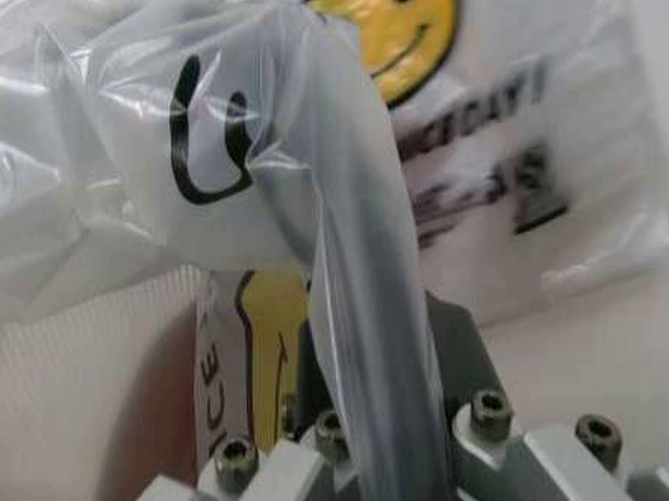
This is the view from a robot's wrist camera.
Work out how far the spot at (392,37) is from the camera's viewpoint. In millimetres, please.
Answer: Approximately 357 mm.
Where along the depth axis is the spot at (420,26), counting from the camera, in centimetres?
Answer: I'd estimate 35.0 cm.
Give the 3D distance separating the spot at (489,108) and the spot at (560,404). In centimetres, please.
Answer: That's roughly 18.8 cm.
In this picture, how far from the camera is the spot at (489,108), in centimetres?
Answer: The depth is 34.4 cm.
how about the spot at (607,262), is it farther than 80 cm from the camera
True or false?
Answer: false
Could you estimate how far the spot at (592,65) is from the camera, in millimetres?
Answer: It's about 325 mm away.
